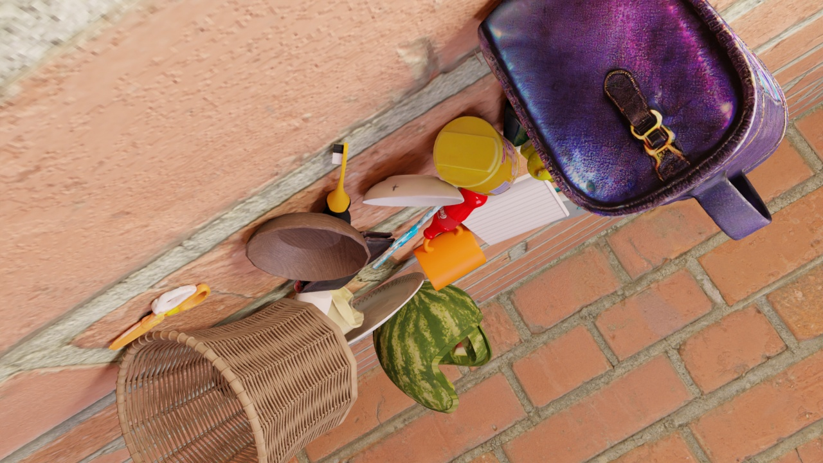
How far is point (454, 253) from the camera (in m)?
0.920
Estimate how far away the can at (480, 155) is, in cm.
59.8
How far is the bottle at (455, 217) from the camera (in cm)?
81.2
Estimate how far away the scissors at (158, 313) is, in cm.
60.2
